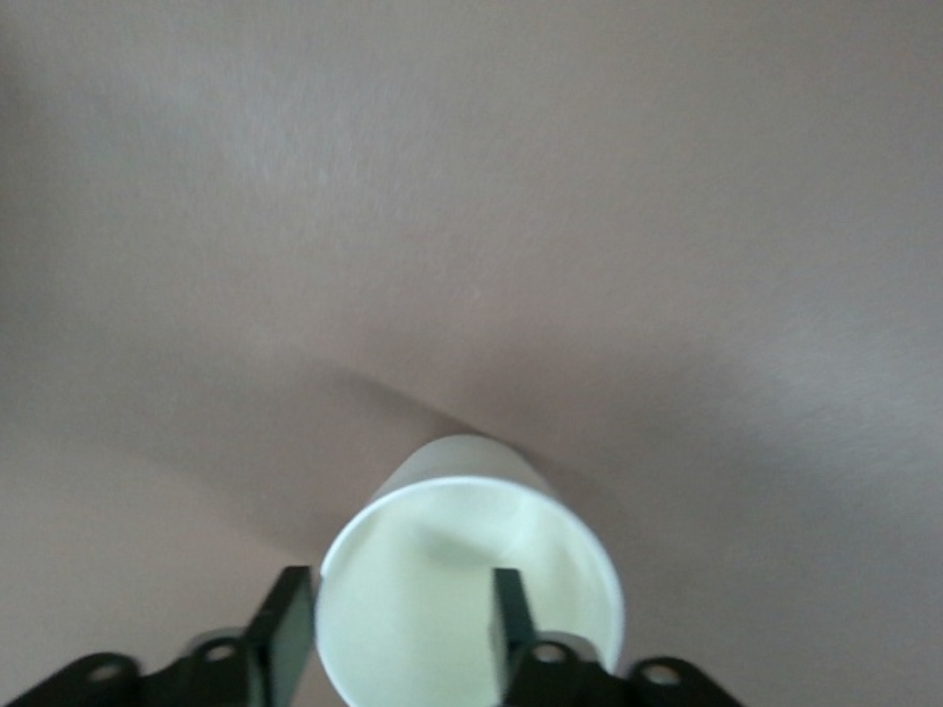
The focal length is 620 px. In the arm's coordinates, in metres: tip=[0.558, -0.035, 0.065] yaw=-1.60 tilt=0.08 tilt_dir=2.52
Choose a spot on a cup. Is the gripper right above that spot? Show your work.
Cup: pixel (462, 510)
Where the gripper would land: (420, 522)
Gap right in the picture ≈ 0.016 m
Gap up in the picture ≈ 0.004 m
Picture right, in the arm's axes = (cos(yaw), sin(yaw)) = (cos(-1.60), sin(-1.60)) = (-0.029, -1.000)
Picture up, in the arm's axes = (-sin(yaw), cos(yaw)) = (1.000, -0.029)
Move = gap right × picture right + gap up × picture up = 0.016 × (-0.029, -1.000) + 0.004 × (1.000, -0.029) = (0.004, -0.016) m
Goal = tip + move = (0.558, -0.035) + (0.004, -0.016) = (0.562, -0.051) m
Length of the move = √(0.004² + (-0.016)²) = 0.016 m
Lined up (within 0.02 m)? 0.016 < 0.02, so yes
